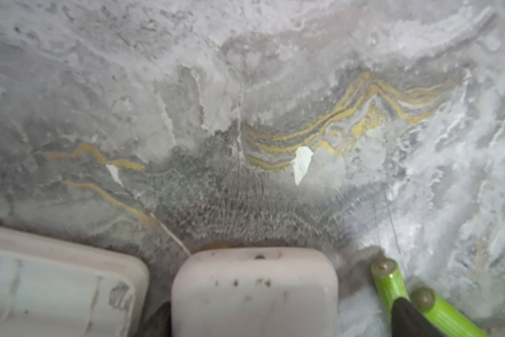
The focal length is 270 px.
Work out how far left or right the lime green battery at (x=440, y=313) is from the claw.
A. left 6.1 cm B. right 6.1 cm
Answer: B.
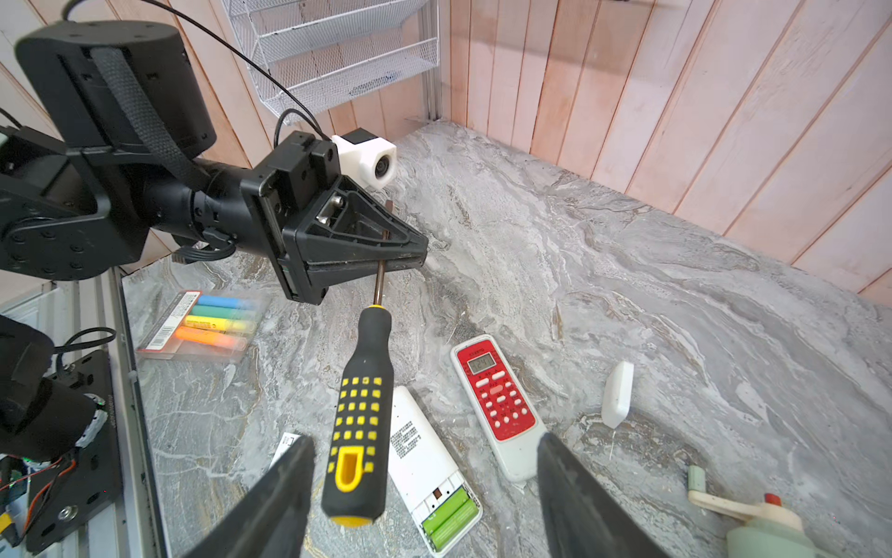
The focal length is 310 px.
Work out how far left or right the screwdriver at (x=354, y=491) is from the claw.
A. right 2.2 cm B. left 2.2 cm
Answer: B.
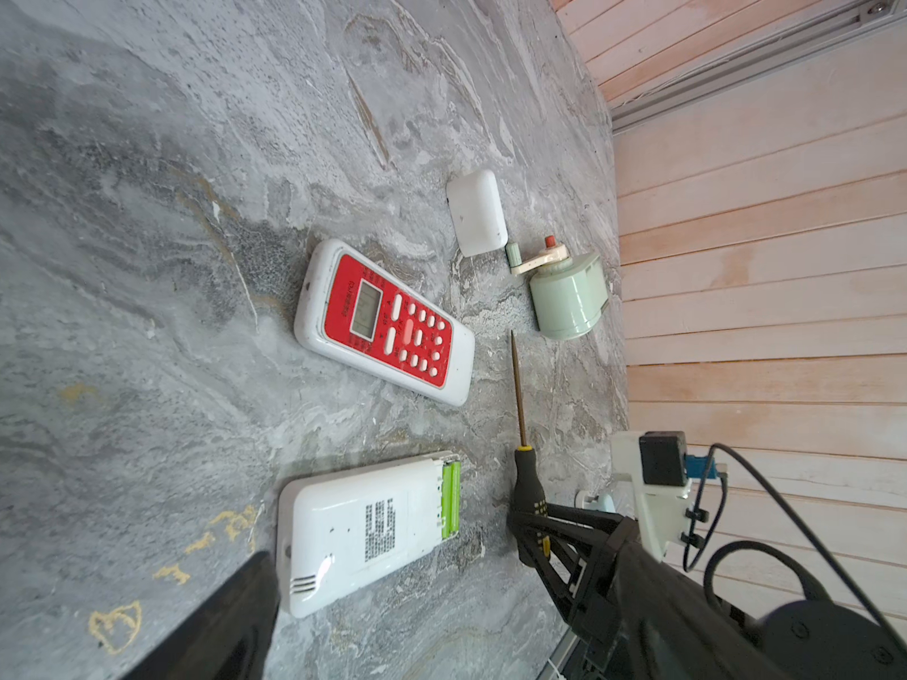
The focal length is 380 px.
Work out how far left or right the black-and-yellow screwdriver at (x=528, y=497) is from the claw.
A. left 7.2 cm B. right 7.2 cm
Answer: B.
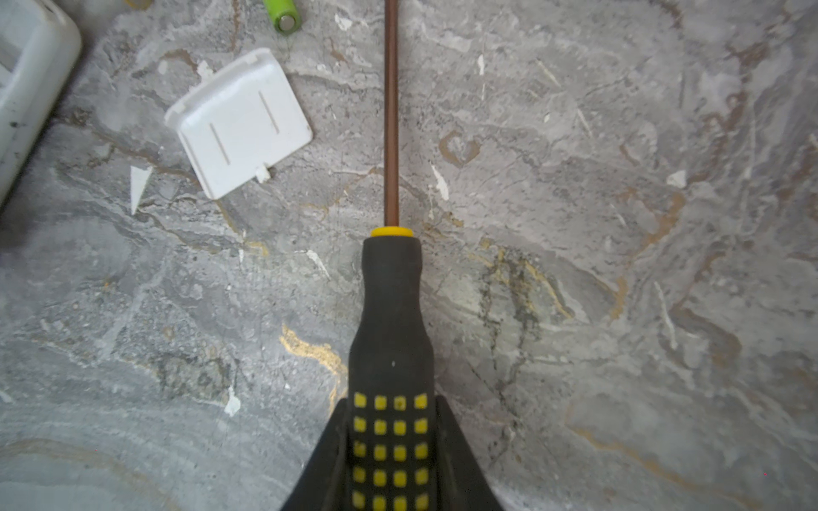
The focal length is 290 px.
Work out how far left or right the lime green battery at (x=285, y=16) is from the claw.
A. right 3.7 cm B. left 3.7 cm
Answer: B.
